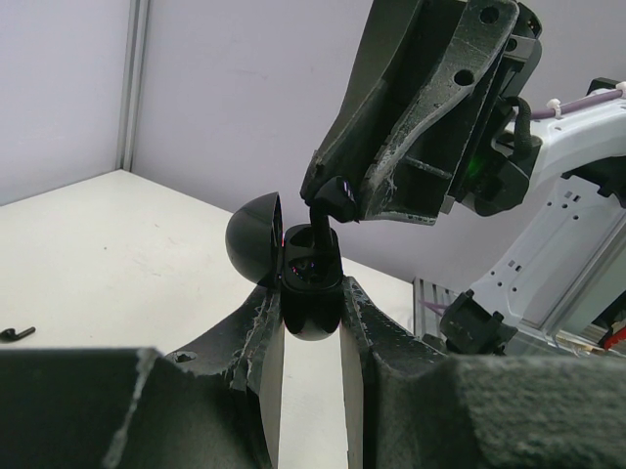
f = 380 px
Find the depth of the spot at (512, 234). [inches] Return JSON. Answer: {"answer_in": 30.8}
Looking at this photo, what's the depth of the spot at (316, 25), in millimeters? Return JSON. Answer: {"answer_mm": 716}
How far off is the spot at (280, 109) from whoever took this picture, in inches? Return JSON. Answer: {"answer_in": 31.0}
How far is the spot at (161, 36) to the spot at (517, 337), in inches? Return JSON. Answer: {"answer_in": 37.8}
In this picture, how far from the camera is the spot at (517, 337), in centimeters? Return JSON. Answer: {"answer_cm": 78.3}
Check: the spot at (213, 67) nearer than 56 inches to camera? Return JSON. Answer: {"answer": true}
